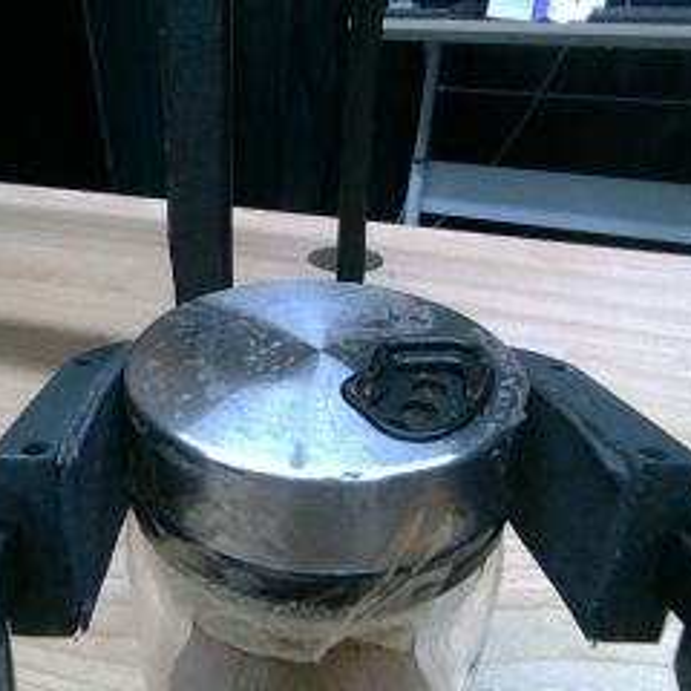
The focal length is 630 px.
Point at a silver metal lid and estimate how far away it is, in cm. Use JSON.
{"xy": [315, 482], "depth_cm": 5.7}
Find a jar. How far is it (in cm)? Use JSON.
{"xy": [329, 395], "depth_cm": 6.8}
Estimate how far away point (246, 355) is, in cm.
7.6
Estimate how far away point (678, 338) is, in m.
0.31
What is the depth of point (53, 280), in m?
0.38
